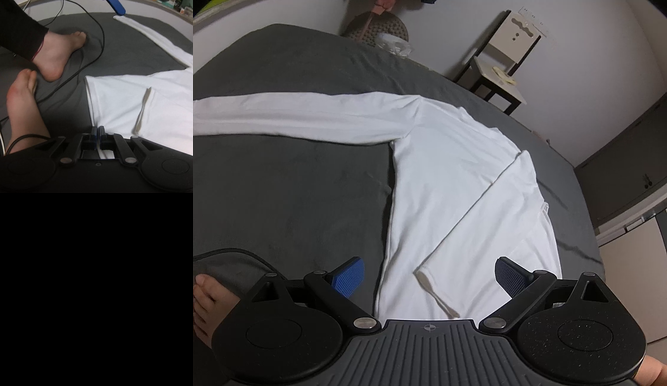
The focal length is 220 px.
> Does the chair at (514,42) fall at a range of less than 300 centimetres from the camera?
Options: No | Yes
Yes
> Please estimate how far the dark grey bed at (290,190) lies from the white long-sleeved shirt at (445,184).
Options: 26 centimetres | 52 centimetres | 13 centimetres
26 centimetres
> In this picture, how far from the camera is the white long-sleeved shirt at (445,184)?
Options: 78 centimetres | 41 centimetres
41 centimetres
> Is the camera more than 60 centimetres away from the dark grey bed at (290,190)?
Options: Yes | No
No
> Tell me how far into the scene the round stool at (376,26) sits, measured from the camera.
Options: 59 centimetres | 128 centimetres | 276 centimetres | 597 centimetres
128 centimetres
